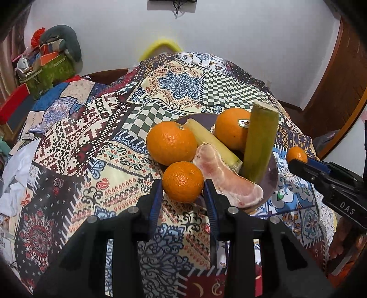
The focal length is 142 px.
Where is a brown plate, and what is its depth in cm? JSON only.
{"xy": [271, 181], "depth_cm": 17.7}
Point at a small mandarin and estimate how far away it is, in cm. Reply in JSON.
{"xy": [182, 181], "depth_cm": 10.9}
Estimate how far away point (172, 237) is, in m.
0.131
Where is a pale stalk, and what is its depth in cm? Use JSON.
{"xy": [213, 142], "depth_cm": 18.7}
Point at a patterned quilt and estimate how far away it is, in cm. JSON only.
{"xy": [96, 146], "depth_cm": 18.4}
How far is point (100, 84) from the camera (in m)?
0.654
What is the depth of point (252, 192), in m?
0.132
